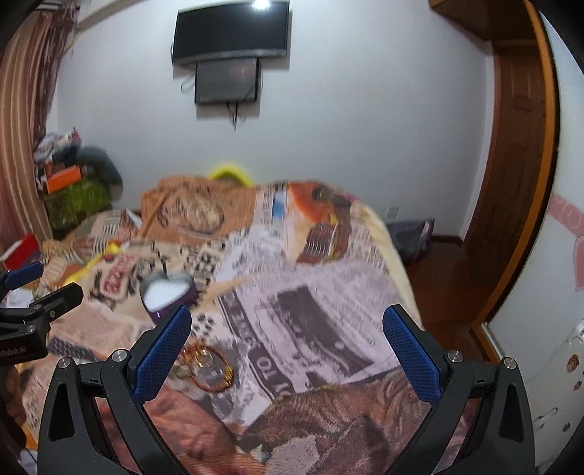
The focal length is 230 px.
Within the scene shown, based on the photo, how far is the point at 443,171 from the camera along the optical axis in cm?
146.3

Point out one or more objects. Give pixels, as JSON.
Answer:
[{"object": "TV", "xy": [232, 31]}]

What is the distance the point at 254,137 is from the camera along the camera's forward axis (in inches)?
52.35

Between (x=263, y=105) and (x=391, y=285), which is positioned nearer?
(x=391, y=285)

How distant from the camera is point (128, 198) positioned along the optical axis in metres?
1.44

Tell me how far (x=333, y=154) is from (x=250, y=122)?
56.5 centimetres

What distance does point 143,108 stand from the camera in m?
1.14

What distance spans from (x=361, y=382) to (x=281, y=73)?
1.49m

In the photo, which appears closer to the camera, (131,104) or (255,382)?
(255,382)

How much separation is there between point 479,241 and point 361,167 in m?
1.22

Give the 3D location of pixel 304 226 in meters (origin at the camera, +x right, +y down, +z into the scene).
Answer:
(0.036, -0.030, 0.630)

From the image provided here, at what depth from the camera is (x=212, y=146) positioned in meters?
1.33

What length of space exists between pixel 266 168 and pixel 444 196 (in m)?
1.43

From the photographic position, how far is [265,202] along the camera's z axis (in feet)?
2.68

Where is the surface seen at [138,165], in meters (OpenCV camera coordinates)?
(-1.106, -0.530, 1.332)

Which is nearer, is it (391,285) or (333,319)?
(333,319)

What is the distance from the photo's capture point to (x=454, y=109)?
120.9 centimetres

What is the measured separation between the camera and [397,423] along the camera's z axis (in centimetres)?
15.1
